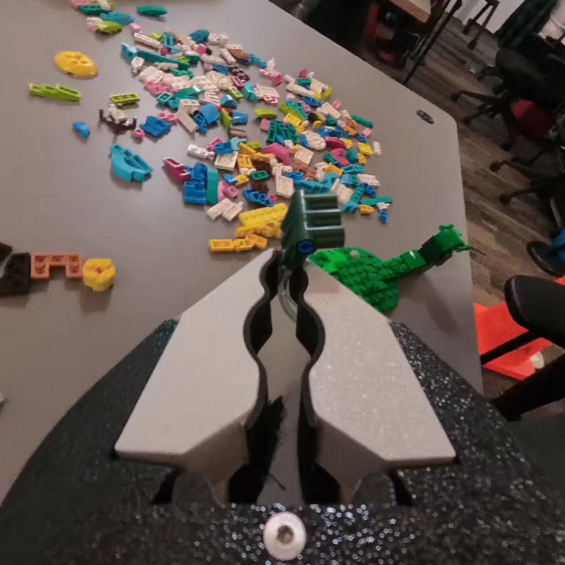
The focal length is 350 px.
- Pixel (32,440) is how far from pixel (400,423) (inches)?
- 6.3 inches
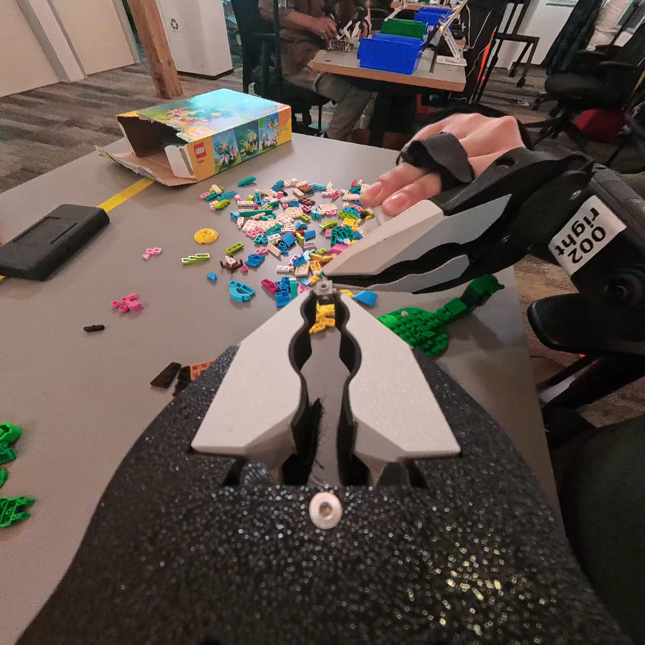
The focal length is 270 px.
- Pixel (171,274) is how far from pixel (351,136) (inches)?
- 78.5 inches
